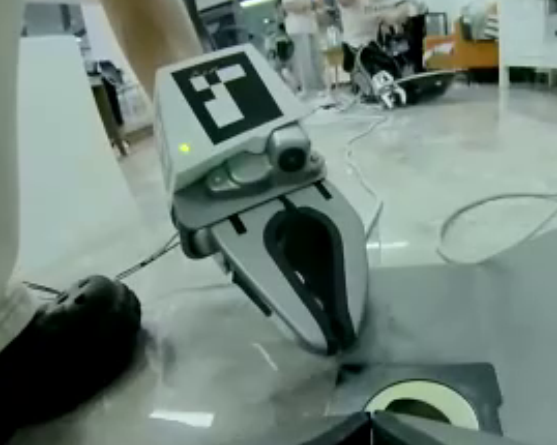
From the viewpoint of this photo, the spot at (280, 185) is 217 mm away.
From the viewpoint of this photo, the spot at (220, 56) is 200 mm away.
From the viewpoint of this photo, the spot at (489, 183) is 405 mm away.
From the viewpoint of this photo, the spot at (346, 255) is 204 mm away.
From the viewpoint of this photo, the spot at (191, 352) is 274 mm away.
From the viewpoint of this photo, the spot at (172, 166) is 181 mm away.
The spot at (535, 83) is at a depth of 1770 mm.
